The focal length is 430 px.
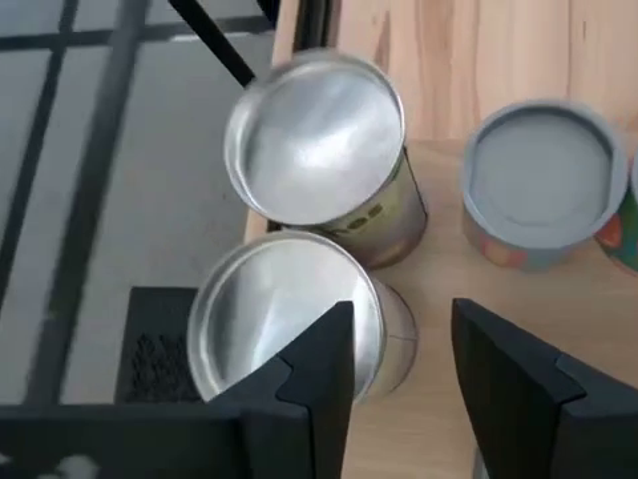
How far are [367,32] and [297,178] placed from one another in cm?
21.9

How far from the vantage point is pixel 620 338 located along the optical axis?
0.190 meters

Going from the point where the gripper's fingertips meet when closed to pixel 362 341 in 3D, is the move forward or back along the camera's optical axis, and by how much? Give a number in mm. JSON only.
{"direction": "forward", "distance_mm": 24}

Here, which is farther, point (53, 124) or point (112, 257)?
point (53, 124)

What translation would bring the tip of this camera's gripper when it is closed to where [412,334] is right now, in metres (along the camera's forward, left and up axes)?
(0.108, -0.027, -0.028)

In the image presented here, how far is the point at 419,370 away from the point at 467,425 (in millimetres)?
34

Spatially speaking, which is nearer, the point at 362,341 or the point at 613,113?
the point at 362,341

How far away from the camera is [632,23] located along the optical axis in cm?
26.0

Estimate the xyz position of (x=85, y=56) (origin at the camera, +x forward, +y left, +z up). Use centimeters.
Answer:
(156.8, 79.9, 63.1)

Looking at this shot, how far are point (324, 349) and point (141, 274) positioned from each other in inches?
51.44

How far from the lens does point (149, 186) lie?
1.346 meters

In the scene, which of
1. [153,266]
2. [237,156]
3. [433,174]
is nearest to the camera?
[237,156]

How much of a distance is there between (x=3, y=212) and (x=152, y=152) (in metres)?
0.578

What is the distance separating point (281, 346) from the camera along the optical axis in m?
0.141

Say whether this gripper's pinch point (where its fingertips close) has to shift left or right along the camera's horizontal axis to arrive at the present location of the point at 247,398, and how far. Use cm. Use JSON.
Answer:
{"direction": "left", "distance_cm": 3.1}

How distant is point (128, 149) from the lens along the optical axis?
4.615ft

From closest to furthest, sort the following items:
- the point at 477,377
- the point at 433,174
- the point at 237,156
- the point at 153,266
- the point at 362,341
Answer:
the point at 477,377, the point at 362,341, the point at 237,156, the point at 433,174, the point at 153,266

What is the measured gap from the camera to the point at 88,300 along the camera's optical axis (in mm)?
1323

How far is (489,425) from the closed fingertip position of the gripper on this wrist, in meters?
0.035

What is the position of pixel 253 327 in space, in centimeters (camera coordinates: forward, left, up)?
(14.6, 2.1, -2.9)

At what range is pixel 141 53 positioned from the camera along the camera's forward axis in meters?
1.488

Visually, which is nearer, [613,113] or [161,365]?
[613,113]

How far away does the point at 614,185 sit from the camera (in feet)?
0.503

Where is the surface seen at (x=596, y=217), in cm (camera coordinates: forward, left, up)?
(15.5, -10.7, 0.8)

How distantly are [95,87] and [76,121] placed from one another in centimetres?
13.2

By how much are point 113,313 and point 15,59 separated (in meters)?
1.083

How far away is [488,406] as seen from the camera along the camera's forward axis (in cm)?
7.9
